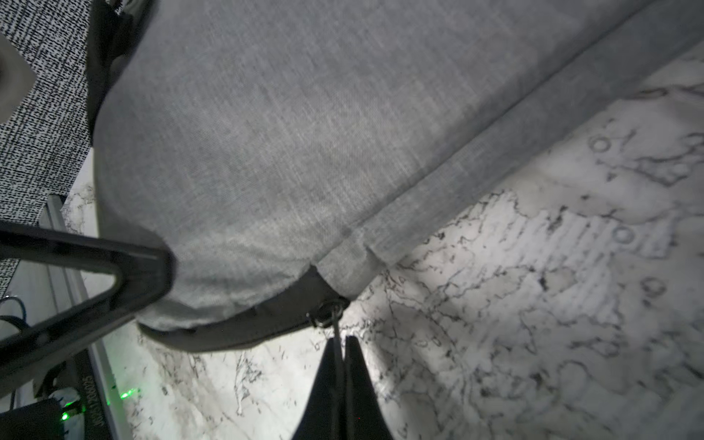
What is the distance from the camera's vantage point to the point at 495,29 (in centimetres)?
8.1

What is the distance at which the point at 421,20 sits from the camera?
8.8 cm

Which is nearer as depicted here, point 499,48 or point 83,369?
point 499,48

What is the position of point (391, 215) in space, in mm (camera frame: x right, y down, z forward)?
(17, -1, 91)

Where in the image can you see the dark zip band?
(248,327)

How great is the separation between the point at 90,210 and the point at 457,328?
1.314ft

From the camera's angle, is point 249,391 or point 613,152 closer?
point 613,152

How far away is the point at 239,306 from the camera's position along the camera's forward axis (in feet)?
0.343

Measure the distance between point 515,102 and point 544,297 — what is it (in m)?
0.064

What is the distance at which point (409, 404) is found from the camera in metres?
0.101

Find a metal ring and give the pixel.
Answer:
[326, 316]

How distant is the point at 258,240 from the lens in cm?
9.8

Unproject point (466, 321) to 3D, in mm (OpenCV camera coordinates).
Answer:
(48, 38, 98)

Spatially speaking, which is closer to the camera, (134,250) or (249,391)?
(134,250)

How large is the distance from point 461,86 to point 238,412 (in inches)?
7.26

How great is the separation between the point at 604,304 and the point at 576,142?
0.054 m

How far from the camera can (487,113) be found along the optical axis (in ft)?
0.275

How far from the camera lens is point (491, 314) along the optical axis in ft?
0.309

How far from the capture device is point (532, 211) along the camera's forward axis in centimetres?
9.4
